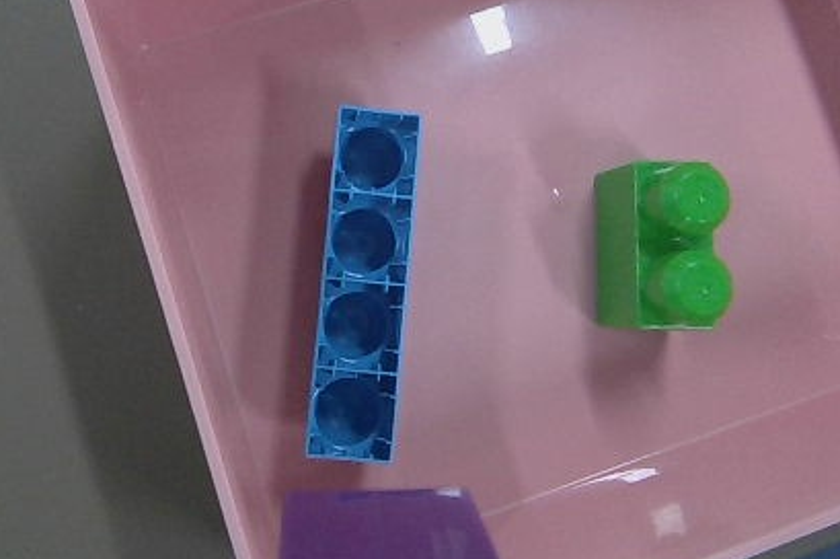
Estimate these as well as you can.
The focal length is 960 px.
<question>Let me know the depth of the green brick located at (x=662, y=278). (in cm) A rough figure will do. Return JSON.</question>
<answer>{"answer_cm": 35}</answer>
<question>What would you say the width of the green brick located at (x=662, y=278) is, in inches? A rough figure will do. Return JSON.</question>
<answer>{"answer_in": 2}</answer>
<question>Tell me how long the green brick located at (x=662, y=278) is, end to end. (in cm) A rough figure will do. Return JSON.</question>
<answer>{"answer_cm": 6}</answer>
